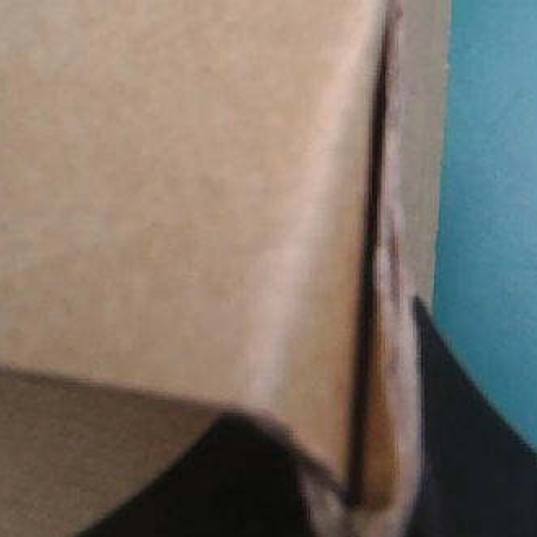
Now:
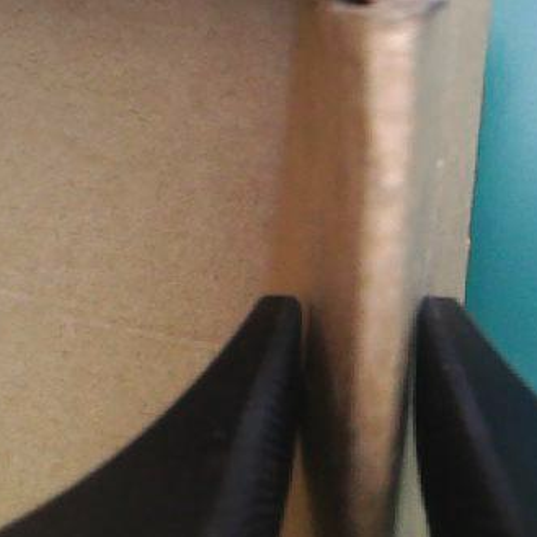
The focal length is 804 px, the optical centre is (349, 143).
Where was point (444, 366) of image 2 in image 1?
on the gripper
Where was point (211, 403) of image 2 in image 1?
on the gripper
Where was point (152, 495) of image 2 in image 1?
on the gripper
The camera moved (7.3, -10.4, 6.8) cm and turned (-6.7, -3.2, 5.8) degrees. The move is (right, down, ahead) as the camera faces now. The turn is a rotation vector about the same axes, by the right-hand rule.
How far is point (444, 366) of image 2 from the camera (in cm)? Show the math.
In image 1: it moves with the camera, so can't triangulate
Depth by eye ≈ 9.7 cm
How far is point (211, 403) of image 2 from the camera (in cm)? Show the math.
In image 1: it moves with the camera, so can't triangulate
Depth by eye ≈ 8.7 cm
